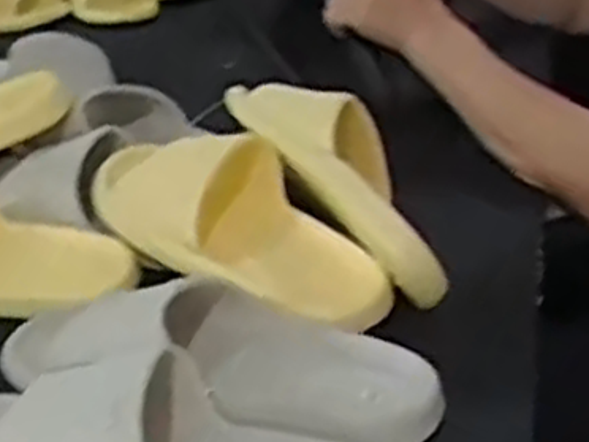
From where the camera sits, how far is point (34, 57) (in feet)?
3.617

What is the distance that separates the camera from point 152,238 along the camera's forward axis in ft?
2.594

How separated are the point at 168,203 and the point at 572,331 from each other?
0.476 m

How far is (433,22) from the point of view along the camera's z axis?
1021 mm

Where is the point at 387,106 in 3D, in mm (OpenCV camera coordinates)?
(85, -105, 1011)

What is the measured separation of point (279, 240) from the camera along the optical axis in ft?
2.656

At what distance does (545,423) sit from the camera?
116.3cm

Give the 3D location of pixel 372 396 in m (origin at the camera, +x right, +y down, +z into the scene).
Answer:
(0.046, 0.105, 0.644)

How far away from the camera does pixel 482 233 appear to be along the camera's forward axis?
93.0 cm

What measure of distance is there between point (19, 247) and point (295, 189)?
8.33 inches

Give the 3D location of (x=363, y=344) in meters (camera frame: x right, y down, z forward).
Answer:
(0.043, 0.077, 0.675)

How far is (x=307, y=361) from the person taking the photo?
660 mm

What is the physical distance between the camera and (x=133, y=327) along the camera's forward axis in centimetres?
64.4

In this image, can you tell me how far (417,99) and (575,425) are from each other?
0.403m

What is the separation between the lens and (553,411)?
45.22 inches

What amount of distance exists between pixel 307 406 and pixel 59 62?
61.6 centimetres

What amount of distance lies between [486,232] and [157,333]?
0.406 metres
